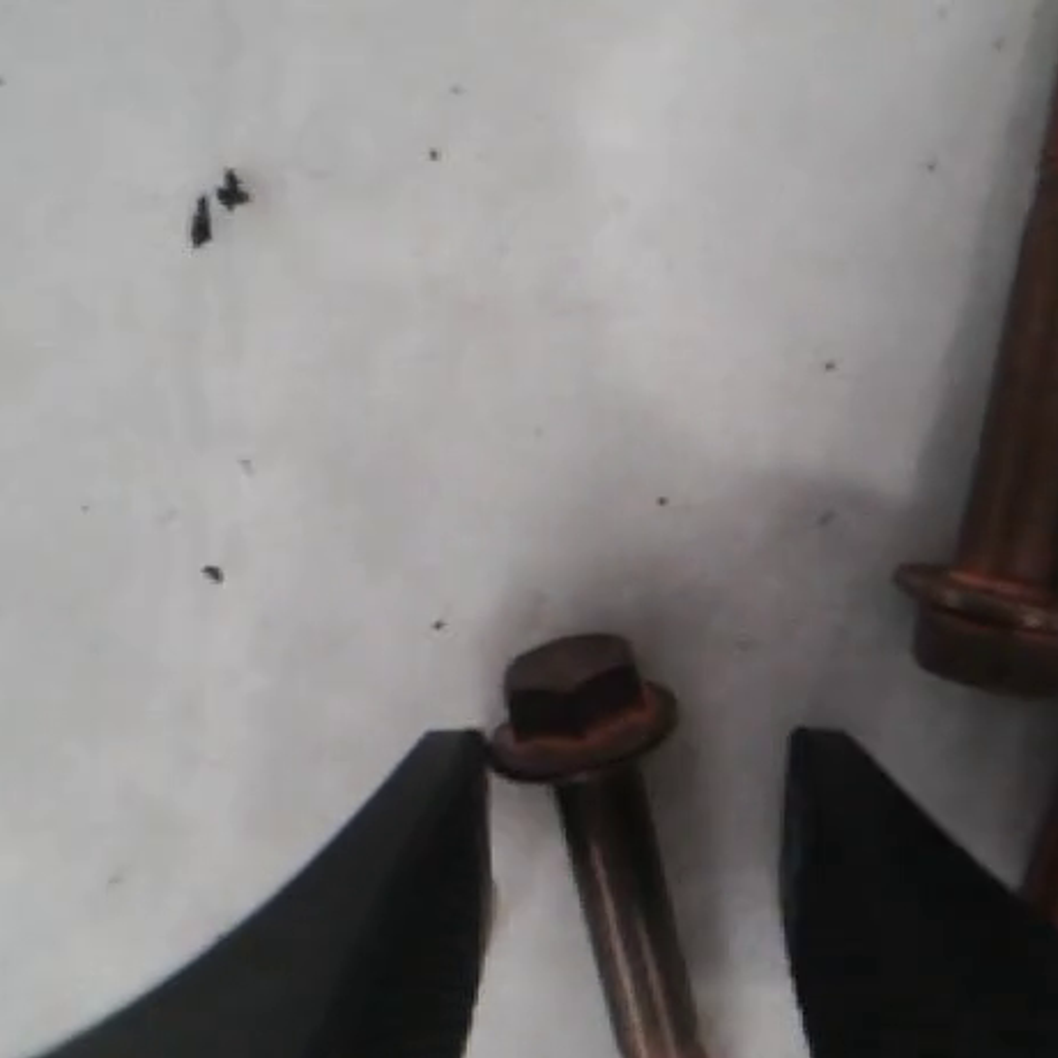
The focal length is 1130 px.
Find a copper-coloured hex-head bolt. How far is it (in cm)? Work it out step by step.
Position in the image: (580, 700)
Endpoints: (574, 639), (616, 1044)
Size in pixels = √((616 − 574)² + (1044 − 639)²) = 407 px
Physical size ≈ 4.6 cm
Distance = focal length × physical size ÷ size in pixels = 1130 × 4.6 ÷ 407 = 12.8 cm
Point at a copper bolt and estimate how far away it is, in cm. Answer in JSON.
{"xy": [999, 626], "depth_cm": 10.6}
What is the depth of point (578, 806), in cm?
12.1
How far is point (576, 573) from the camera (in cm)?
12.8
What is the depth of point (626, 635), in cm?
12.8
